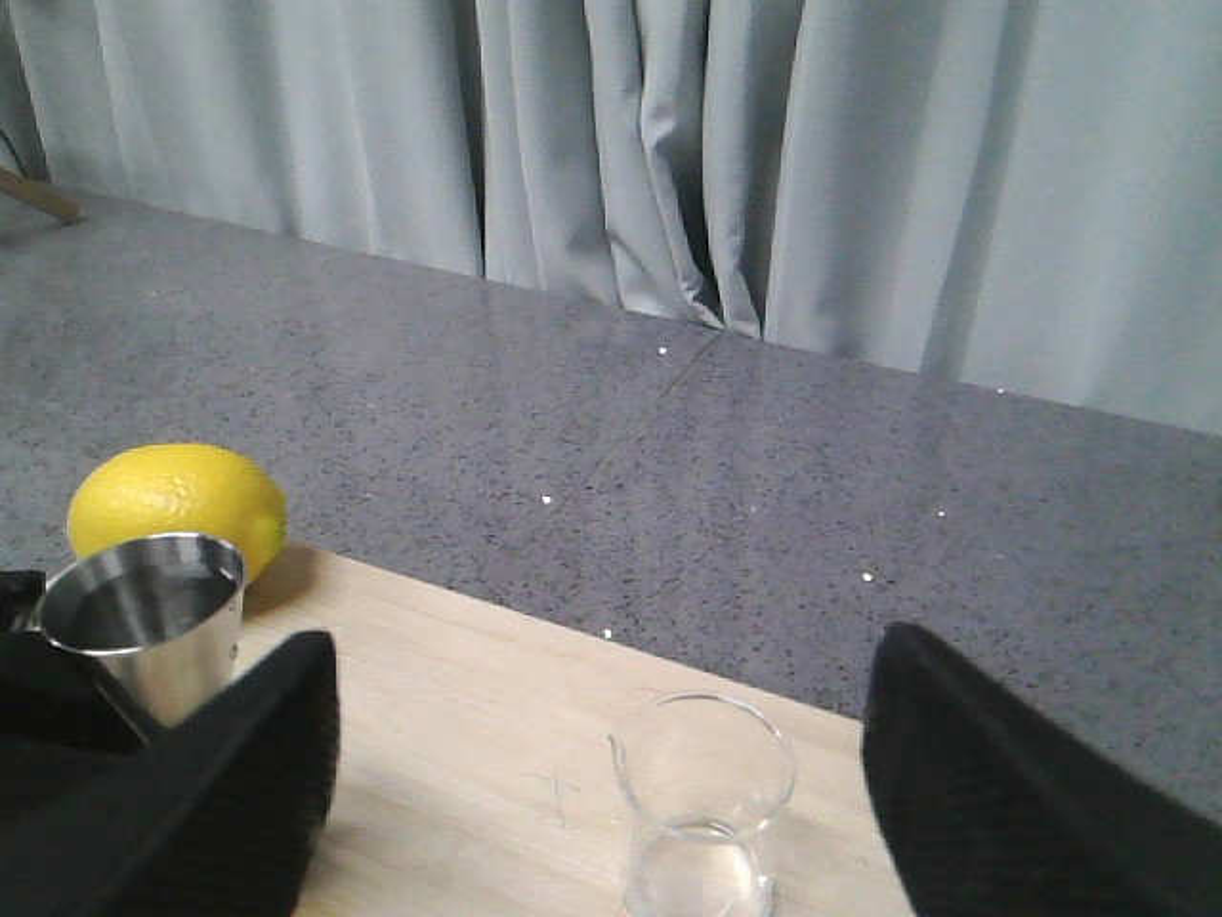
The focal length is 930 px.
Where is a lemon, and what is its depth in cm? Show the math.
Location: (205, 488)
Opposite edges: (77, 489), (285, 521)
Size in the image = sqrt((285 - 77)^2 + (521 - 489)^2) = 210 px
Physical size ≈ 7.9 cm
Distance = focal length * physical size / size in the image = 930 * 7.9 / 210 = 35.0 cm
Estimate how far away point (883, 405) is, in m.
0.569
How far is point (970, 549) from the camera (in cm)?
45.4
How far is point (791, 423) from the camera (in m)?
0.553
